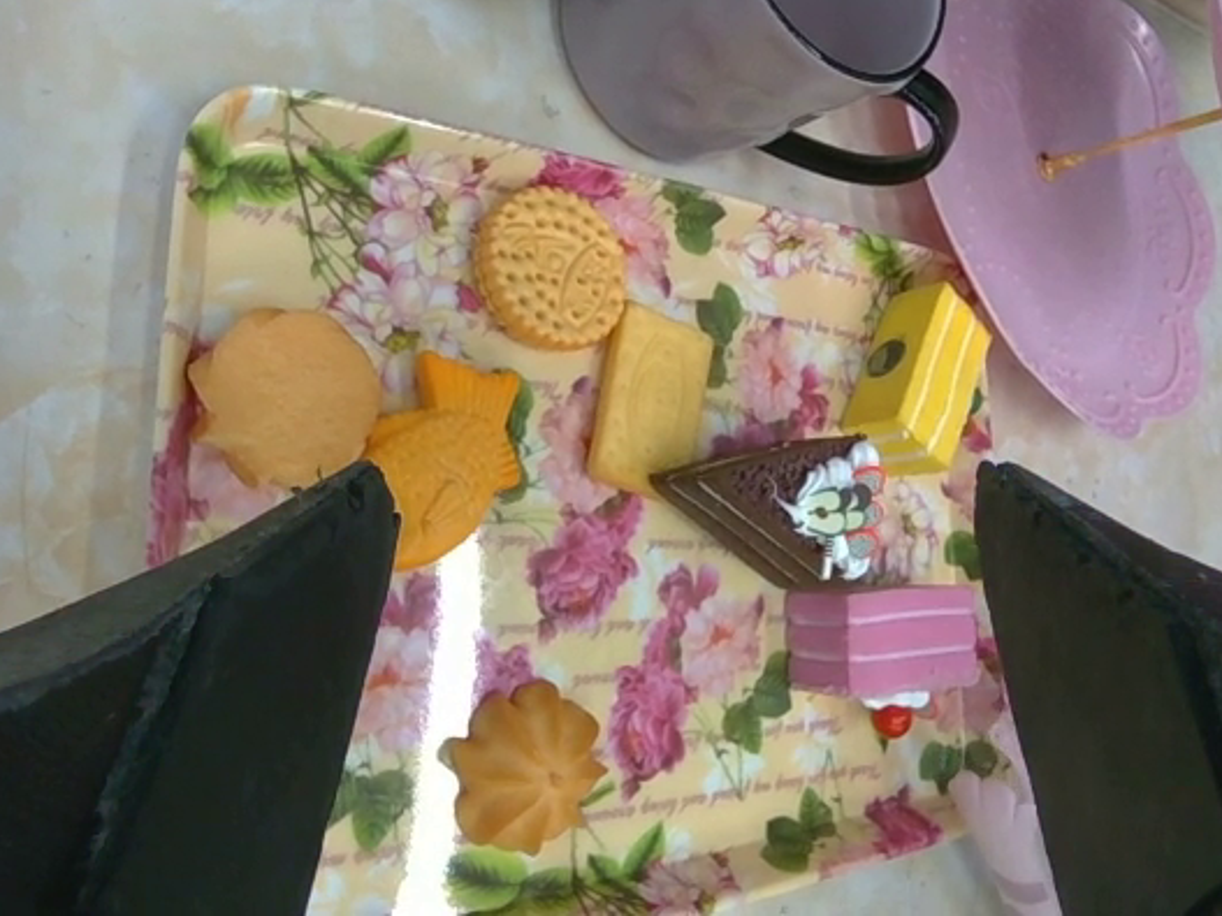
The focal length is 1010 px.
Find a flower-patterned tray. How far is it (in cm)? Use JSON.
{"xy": [757, 794], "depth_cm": 31.2}
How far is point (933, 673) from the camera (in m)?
0.330
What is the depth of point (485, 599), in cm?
26.6
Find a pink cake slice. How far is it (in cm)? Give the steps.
Pixel: (879, 638)
Endpoints: (881, 589), (885, 694)
Size in the image = sqrt((885 - 881)**2 + (694 - 589)**2) = 105 px
Actual size ~ 3.2 cm
Depth = focal length * actual size / size in the image = 1010 * 3.2 / 105 = 30.8 cm
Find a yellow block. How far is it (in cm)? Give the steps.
Pixel: (907, 406)
Endpoints: (865, 357), (969, 396)
Size in the image = sqrt((969 - 865)**2 + (396 - 357)**2) = 111 px
Actual size ~ 4.0 cm
Depth = focal length * actual size / size in the image = 1010 * 4.0 / 111 = 36.4 cm
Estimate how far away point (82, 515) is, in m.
0.216
